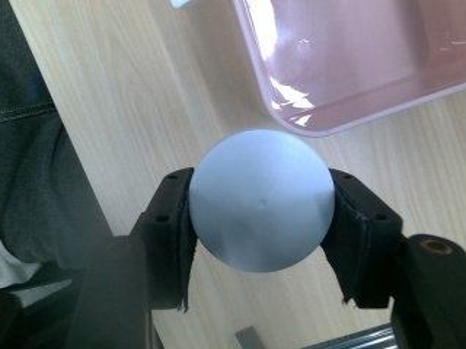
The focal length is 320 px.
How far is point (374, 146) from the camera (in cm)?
27.4
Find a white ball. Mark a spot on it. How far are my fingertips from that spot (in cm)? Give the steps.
Where the fingertips would meet: at (253, 192), depth ≈ 11.2 cm
White ball: at (261, 185), depth ≈ 8.6 cm
Ahead = object depth - fingertip depth = 8.6 - 11.2 = -2.6 cm
Right of the fingertips ≈ 0.0 cm
Down from the fingertips ≈ -0.3 cm
Total distance = sqrt(ahead^2 + right^2 + down^2) = sqrt((-2.6)^2 + 0.0^2 + (-0.3)^2) = 2.6 cm
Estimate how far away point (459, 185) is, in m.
0.280
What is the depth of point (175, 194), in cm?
8.7
